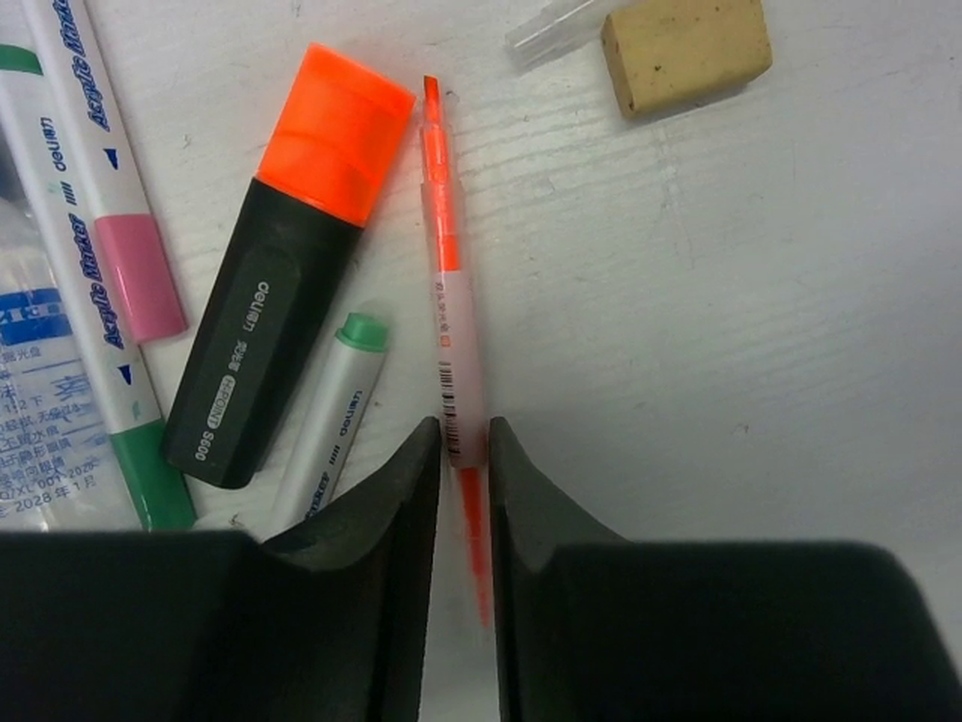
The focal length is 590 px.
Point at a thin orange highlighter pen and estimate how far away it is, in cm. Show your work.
Position in the image: (459, 354)
Edge pixels: (425, 80), (488, 621)
Apparent size = sqrt((488 - 425)^2 + (621 - 80)^2) = 545 px
Physical size ≈ 13.8 cm
Depth = focal length * physical size / apparent size = 590 * 13.8 / 545 = 14.9 cm
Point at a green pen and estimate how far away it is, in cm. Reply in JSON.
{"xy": [45, 164], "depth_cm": 13.4}
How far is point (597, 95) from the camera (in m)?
0.140
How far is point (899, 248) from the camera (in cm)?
14.4
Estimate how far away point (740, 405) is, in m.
0.149
